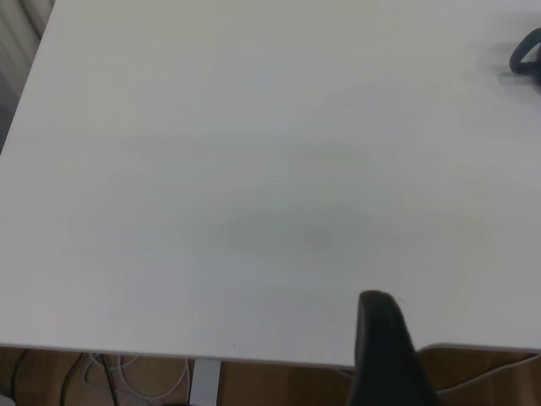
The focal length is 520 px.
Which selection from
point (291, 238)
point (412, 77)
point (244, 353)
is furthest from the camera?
point (412, 77)

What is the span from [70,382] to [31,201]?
2.696 feet

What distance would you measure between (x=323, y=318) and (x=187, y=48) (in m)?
0.36

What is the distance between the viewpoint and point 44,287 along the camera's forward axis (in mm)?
488

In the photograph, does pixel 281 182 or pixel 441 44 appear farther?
pixel 441 44

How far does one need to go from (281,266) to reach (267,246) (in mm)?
25

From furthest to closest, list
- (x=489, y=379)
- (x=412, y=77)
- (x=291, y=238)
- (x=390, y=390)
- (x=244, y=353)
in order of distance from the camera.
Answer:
(x=489, y=379) > (x=412, y=77) > (x=291, y=238) > (x=244, y=353) > (x=390, y=390)

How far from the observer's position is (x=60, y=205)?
20.73 inches

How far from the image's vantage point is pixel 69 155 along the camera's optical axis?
55.3cm

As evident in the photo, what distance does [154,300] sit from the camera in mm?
478

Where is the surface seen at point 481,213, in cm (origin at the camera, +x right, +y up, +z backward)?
(19.8, -0.4, -50.4)

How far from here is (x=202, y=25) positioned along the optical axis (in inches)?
24.84

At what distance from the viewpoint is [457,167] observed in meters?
0.53

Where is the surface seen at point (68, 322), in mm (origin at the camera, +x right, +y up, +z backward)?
(-188, -103, -472)

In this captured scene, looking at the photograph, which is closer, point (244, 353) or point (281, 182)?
point (244, 353)

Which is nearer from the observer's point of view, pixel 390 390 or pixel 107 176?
pixel 390 390

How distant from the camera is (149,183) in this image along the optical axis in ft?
1.75

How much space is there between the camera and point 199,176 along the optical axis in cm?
53.5

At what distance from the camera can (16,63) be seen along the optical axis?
674 millimetres

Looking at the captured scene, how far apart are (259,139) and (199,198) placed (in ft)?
0.30

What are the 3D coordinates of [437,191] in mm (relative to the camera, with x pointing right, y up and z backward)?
(160, 17, -517)

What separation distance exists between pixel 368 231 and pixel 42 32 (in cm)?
51.9

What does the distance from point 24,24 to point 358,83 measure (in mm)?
439
